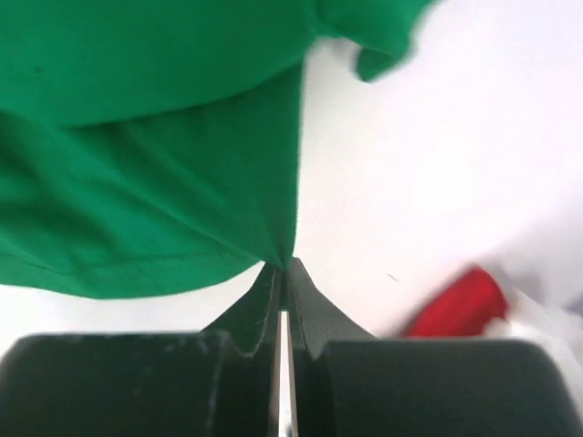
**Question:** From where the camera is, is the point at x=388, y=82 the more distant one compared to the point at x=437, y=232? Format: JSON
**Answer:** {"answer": false}

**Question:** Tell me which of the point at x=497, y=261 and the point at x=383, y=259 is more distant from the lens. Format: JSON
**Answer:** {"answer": "point at x=497, y=261"}

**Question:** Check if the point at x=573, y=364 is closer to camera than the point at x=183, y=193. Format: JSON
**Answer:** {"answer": false}

